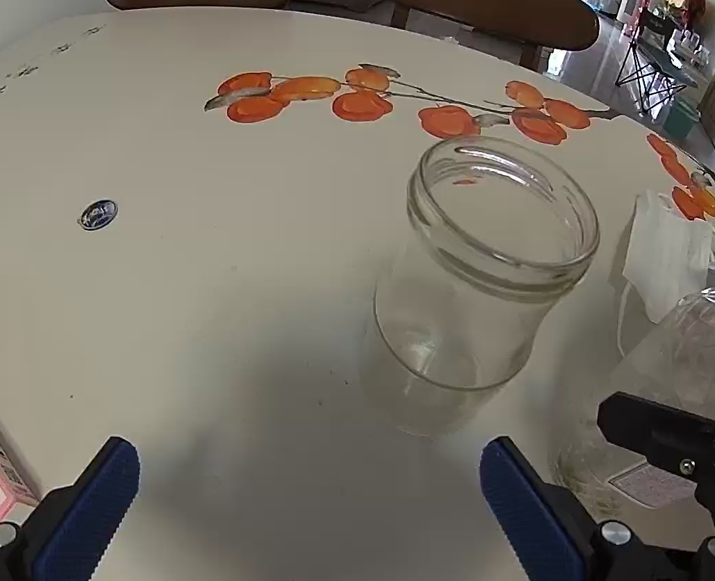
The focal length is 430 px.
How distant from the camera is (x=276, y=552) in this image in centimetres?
15.1

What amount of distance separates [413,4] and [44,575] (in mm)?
870

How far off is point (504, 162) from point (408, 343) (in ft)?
0.206

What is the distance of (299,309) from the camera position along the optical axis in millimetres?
222

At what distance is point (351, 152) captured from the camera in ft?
1.007

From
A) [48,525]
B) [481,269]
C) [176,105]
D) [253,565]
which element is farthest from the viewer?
[176,105]

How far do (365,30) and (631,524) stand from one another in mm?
564

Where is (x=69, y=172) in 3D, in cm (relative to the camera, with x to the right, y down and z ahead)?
(-22.9, -10.3, 28.3)

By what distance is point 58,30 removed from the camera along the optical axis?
1.797 feet

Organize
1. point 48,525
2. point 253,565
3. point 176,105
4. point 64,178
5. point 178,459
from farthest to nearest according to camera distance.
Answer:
point 176,105 → point 64,178 → point 178,459 → point 253,565 → point 48,525

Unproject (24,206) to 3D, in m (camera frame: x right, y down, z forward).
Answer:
(-0.257, -0.074, 0.259)

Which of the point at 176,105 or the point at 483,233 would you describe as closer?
the point at 483,233

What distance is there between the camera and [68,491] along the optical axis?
2.84 inches

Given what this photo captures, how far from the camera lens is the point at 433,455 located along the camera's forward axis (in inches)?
7.19

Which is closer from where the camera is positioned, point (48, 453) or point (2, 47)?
point (48, 453)

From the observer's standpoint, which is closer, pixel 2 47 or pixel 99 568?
pixel 99 568

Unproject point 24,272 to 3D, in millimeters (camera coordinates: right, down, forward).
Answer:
(-219, -17, 222)

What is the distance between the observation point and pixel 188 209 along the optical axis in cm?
26.1

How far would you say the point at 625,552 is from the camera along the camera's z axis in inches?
2.32

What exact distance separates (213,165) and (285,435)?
0.661ft

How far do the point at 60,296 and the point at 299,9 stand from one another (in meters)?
3.061

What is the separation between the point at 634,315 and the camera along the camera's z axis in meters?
0.243

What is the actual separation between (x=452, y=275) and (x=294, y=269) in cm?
14.6
